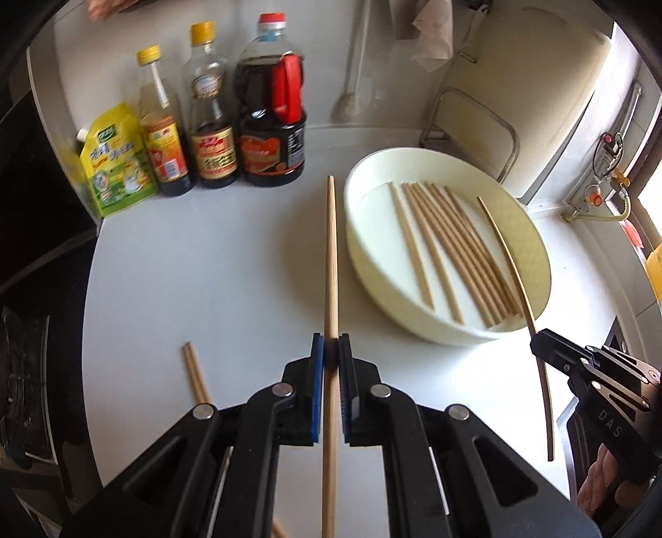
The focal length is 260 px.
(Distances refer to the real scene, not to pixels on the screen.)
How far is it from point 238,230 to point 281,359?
179 mm

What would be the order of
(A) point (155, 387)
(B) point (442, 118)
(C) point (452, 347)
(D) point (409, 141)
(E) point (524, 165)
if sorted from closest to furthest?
(A) point (155, 387) → (C) point (452, 347) → (E) point (524, 165) → (B) point (442, 118) → (D) point (409, 141)

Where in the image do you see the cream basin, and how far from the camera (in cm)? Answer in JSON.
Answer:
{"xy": [538, 257], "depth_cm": 26.8}

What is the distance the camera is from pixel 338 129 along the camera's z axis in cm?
41.8

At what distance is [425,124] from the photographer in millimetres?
458

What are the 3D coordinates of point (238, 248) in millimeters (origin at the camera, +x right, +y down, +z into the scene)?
(-116, -36, 303)

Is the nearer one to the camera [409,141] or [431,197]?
[431,197]

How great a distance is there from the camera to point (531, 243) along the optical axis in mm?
285

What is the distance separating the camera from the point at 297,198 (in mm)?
359

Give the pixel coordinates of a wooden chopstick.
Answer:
(331, 257)

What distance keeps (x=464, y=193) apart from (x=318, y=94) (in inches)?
11.81

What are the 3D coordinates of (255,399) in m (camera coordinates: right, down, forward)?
(-0.025, 0.040, 0.074)

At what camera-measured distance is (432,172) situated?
0.36m

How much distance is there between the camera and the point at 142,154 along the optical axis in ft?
0.94

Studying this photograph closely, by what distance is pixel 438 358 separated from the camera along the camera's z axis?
0.26m

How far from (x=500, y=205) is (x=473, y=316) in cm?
20.9

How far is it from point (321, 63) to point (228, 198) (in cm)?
26.8

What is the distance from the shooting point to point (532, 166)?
27.6cm

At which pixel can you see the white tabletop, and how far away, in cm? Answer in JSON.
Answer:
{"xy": [207, 265], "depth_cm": 28.5}

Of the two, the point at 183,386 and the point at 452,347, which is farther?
the point at 452,347

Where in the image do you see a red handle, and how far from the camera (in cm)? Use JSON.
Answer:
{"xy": [292, 90], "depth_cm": 24.3}
